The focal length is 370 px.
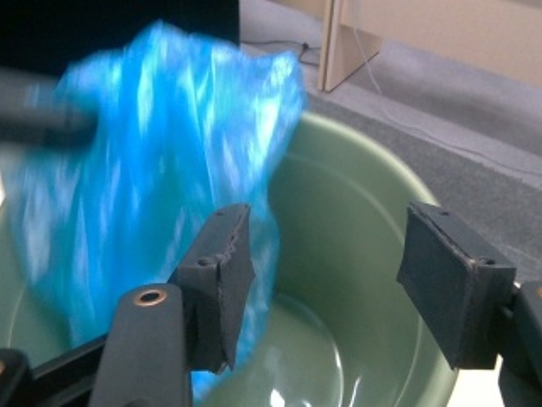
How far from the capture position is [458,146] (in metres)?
1.499

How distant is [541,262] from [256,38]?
171.1 centimetres

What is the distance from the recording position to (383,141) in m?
1.518

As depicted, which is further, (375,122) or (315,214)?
(375,122)

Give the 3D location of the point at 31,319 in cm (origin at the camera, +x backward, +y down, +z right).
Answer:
(-18.4, 5.6, -11.5)

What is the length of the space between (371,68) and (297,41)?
0.438 m

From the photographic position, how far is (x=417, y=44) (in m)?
1.407

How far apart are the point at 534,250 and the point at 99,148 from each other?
138.4 cm

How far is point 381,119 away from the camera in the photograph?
63.57 inches

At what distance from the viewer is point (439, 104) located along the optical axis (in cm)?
169.8

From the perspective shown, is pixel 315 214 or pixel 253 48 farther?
pixel 253 48

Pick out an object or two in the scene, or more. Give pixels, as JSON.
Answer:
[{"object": "bag", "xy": [146, 153]}]

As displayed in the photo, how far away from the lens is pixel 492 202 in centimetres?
129.6

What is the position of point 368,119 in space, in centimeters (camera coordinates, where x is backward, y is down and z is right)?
(-161.4, -37.3, 43.5)

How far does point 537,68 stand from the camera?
1.195 m

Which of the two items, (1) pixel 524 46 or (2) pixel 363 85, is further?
(2) pixel 363 85

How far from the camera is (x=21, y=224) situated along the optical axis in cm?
18.2

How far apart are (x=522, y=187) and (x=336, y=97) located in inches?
34.31
